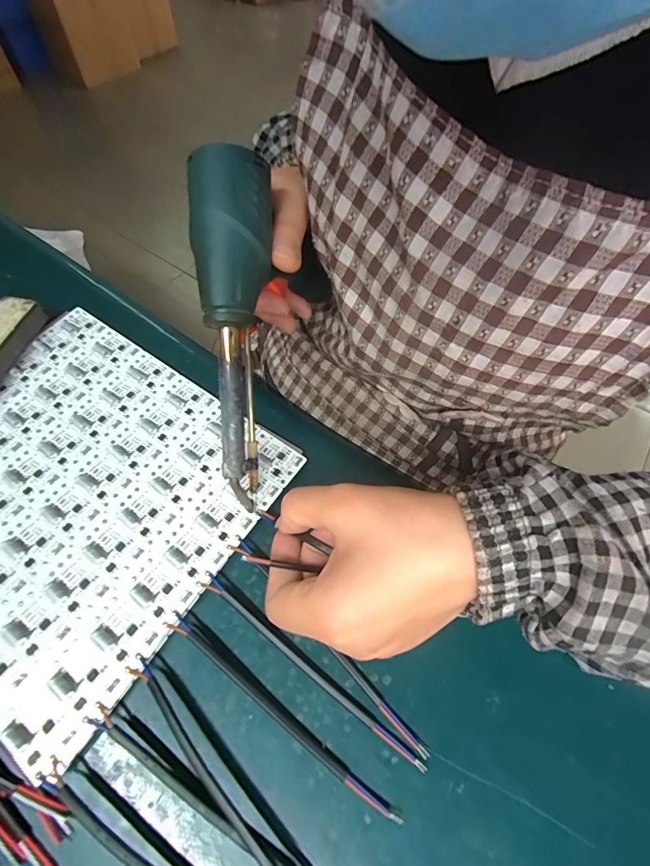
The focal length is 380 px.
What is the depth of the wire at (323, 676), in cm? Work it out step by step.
Opposite edges: (210, 579), (424, 762)
Actual size ≈ 15.0 cm
Apparent size = √((424 − 210)² + (762 − 579)²) = 282 px
Depth = focal length × actual size ÷ apparent size = 380 × 15.0 ÷ 282 = 20.2 cm
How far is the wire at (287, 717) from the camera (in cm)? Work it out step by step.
Opposite edges: (179, 618), (403, 820)
Actual size ≈ 15.3 cm
Apparent size = √((403 − 179)² + (820 − 618)²) = 302 px
Depth = focal length × actual size ÷ apparent size = 380 × 15.3 ÷ 302 = 19.3 cm
